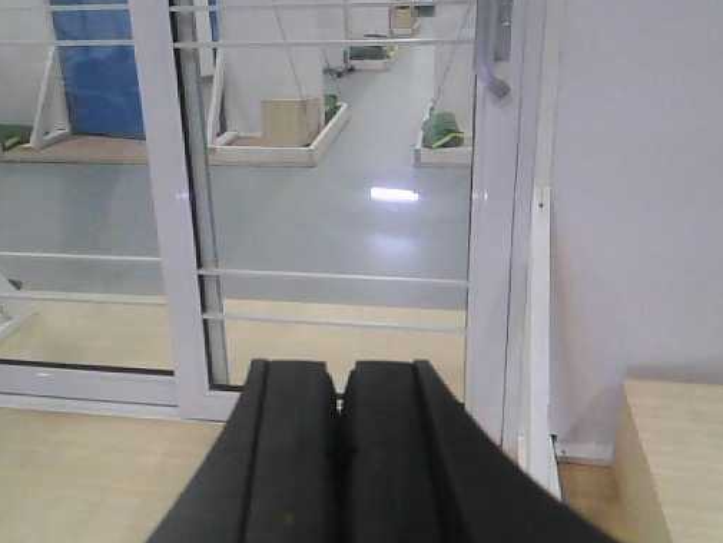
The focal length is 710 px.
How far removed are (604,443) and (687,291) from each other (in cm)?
35.6

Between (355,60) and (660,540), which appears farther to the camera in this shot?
(355,60)

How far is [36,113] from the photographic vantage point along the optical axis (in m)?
1.45

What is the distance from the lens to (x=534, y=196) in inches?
51.66

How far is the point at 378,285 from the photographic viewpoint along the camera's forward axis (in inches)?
57.37

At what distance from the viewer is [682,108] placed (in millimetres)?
1222

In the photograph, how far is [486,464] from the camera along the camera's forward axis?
0.301ft

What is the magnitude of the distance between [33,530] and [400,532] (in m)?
1.48

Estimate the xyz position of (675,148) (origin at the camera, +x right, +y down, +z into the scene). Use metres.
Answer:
(0.543, -0.215, 1.250)

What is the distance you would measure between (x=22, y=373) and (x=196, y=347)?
484 mm

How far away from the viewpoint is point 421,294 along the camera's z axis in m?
1.45

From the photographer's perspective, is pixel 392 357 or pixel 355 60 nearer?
pixel 355 60

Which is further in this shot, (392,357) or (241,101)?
(392,357)

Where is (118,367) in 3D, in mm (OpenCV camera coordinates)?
(-573, 225, 1683)

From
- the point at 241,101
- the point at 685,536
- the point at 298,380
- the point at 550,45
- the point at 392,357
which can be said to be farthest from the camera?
the point at 392,357

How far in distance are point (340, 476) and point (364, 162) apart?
1.29 m

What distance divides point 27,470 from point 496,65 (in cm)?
123.5

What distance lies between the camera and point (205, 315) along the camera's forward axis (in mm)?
1536

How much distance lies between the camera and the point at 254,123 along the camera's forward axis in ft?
4.47

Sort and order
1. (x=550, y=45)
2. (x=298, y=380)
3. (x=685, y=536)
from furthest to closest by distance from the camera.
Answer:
(x=550, y=45) → (x=685, y=536) → (x=298, y=380)

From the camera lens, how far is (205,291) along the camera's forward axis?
4.988ft

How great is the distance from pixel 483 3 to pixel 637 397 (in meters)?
0.76

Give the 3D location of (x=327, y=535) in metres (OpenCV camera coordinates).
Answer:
(-0.004, 0.029, 0.081)
